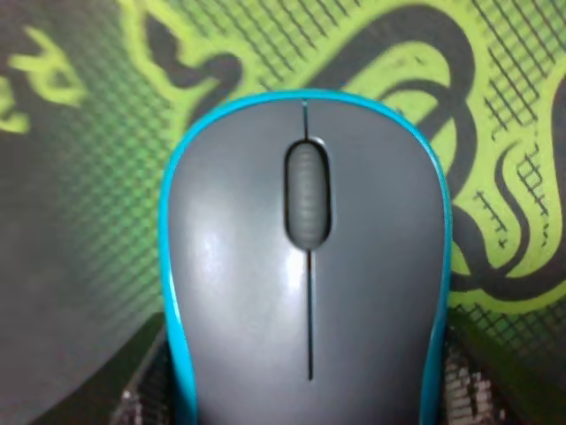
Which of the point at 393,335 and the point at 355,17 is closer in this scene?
the point at 393,335

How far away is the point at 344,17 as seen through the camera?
13.3 centimetres

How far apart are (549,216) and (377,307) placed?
0.213 ft

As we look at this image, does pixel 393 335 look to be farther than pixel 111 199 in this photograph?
No

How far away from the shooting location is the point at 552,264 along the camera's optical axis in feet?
0.484

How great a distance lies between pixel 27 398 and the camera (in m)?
0.082

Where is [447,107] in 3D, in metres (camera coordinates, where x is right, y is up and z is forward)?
(0.043, 0.028, 0.138)

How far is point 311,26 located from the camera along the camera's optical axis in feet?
0.436

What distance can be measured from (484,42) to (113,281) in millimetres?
114

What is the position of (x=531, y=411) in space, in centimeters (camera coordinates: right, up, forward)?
(4.5, -3.5, 9.6)

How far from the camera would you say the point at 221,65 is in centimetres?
13.4

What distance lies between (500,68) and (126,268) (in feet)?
0.362

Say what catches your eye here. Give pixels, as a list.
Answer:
- mouse (304, 274)

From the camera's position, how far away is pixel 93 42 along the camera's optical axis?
0.430ft

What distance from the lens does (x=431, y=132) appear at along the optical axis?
0.139 metres

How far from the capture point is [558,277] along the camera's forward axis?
0.148 m

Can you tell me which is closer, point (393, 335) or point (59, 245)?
point (393, 335)

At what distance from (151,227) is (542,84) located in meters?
0.108
